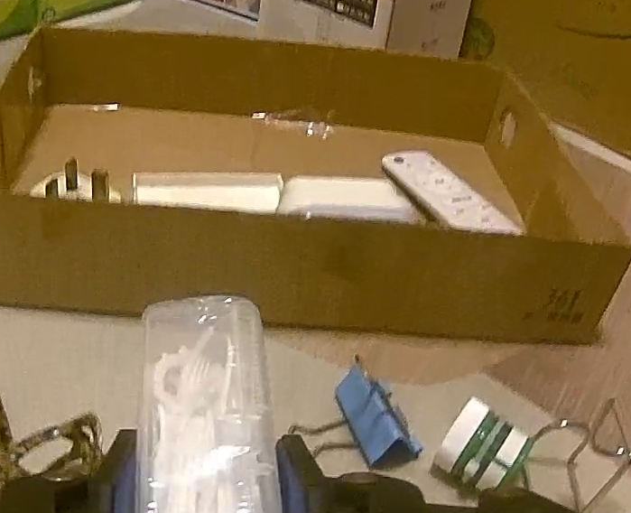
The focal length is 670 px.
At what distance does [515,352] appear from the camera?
334mm

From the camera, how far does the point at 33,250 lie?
10.78 inches

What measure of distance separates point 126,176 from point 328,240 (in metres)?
0.168

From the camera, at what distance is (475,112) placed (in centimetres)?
48.7

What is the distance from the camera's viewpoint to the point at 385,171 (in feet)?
1.447

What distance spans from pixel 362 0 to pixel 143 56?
0.171 m

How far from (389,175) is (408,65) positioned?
0.085 metres

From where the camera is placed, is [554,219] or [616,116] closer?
[554,219]

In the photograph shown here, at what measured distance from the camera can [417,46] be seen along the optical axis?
20.76 inches

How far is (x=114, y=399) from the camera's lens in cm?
26.6

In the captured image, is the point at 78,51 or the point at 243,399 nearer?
the point at 243,399

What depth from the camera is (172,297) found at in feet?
0.973

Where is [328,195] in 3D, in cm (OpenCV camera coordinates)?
(0.6, -2.6, 29.0)

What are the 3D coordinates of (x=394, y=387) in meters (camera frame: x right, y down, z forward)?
(0.036, 0.058, 0.300)

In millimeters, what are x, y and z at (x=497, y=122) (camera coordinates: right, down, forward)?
(136, -99, 480)

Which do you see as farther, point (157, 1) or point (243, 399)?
point (157, 1)

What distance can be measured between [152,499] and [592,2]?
21.18 inches

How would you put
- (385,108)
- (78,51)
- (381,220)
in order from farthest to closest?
(385,108)
(78,51)
(381,220)

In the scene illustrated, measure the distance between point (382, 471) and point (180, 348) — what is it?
0.146m

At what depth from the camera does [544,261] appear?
30.4 centimetres

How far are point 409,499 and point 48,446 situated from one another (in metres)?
0.190

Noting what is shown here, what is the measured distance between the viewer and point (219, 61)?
1.463ft

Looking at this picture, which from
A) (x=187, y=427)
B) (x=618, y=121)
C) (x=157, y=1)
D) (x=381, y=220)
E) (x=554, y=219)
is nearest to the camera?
(x=187, y=427)
